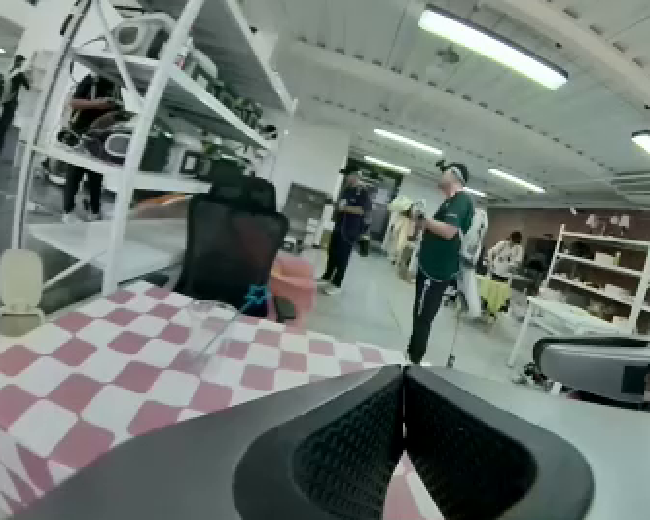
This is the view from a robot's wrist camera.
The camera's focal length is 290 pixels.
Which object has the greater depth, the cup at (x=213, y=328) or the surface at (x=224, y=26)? The surface at (x=224, y=26).
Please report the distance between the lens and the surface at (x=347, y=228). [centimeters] 374 centimetres.
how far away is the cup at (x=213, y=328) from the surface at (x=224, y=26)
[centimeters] 148 centimetres.
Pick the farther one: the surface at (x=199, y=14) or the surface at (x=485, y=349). The surface at (x=485, y=349).
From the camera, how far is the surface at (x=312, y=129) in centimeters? 568 centimetres.
